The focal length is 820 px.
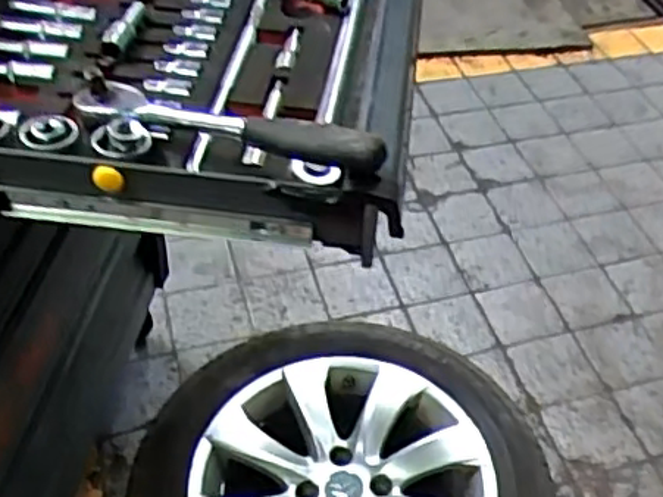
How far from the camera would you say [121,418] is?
4.743 feet

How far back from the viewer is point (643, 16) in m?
2.50

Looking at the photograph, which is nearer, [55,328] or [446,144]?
[55,328]

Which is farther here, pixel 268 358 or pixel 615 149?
pixel 615 149

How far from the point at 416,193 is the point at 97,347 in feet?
2.56

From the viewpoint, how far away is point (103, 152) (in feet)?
1.92

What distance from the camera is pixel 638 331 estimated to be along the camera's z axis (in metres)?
1.61

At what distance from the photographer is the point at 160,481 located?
44.89 inches

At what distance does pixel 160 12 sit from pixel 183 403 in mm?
650

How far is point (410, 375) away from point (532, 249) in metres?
0.60

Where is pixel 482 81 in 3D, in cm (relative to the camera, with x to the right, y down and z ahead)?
(39.9, -44.0, 214.0)

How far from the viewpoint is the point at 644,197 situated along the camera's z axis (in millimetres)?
1900

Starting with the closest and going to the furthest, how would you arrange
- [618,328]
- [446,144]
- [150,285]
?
[150,285] → [618,328] → [446,144]

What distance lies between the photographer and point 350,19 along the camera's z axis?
2.459ft

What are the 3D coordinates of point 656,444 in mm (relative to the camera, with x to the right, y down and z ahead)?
(583, 352, 1443)

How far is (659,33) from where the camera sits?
2.37 meters

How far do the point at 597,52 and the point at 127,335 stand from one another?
5.031ft

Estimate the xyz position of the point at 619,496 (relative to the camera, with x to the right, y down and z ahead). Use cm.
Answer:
(48.8, 42.0, 136.5)

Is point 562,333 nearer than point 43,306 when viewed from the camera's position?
No

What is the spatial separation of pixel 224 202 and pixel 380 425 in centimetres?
76.2

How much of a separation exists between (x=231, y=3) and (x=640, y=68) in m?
1.77

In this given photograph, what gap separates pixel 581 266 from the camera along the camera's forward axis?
1748 mm

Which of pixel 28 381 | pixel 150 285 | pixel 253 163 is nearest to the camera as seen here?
pixel 253 163
